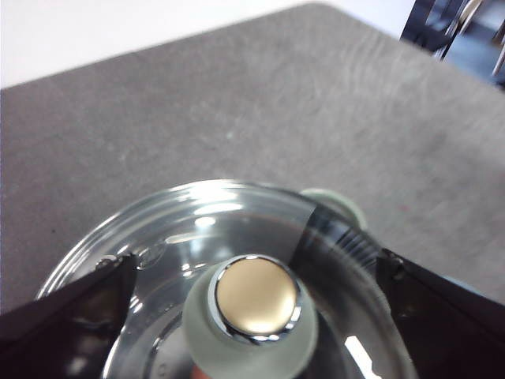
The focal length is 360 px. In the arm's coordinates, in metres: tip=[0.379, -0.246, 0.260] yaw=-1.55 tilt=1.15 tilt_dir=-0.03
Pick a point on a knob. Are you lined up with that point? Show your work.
Knob: pixel (254, 296)
Spot straight below the gripper: (247, 320)
Offset right in the image ≈ 0.003 m
Offset up in the image ≈ 0.012 m
Image right, in the arm's axes = (cos(yaw), sin(yaw)) = (cos(-1.55), sin(-1.55)) = (0.021, -1.000)
Image up, in the arm's axes = (-sin(yaw), cos(yaw)) = (1.000, 0.021)
Move = offset right · image right + offset up · image up = 0.003 · (0.021, -1.000) + 0.012 · (1.000, 0.021) = (0.012, -0.003) m
Target = tip + move = (0.379, -0.246) + (0.012, -0.003) = (0.391, -0.249) m
Distance to move = √(0.012² + (-0.003)²) = 0.012 m
Lined up (within 0.02 m)? 0.012 < 0.02, so yes
